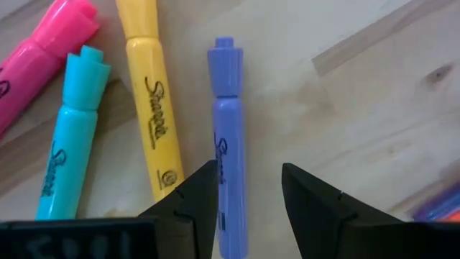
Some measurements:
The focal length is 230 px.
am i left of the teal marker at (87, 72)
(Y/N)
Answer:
N.
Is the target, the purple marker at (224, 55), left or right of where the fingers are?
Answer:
left
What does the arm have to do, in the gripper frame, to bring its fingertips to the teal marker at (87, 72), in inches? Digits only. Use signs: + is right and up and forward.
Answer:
(-3.0, 1.8, 0.4)
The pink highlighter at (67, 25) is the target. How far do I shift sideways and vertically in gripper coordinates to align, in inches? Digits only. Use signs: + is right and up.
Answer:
(-3.2, 2.6)
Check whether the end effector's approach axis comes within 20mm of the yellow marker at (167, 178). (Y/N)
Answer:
N.
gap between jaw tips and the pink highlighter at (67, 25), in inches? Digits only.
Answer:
4.2
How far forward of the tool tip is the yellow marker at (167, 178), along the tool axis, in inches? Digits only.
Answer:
0.2
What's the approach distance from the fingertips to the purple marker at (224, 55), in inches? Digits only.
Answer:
0.8
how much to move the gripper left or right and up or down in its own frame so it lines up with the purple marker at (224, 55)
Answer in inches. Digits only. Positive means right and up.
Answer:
(-0.5, 2.1)
